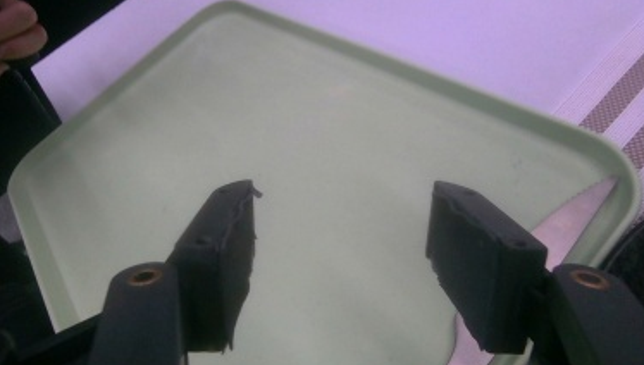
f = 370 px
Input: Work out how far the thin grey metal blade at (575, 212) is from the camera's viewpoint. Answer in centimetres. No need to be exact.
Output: Relative to the camera, the thin grey metal blade at (575, 212) sits at a depth of 17 centimetres.
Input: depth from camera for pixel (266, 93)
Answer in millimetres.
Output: In camera coordinates, pixel (266, 93) has a depth of 284 millimetres.
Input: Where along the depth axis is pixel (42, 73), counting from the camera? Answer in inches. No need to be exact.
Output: In this image, the depth of pixel (42, 73) is roughly 17 inches.
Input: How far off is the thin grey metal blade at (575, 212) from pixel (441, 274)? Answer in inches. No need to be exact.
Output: Straight-line distance, pixel (441, 274) to the thin grey metal blade at (575, 212): 4 inches.
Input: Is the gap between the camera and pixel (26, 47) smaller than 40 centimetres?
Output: yes
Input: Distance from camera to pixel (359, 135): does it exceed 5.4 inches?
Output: yes
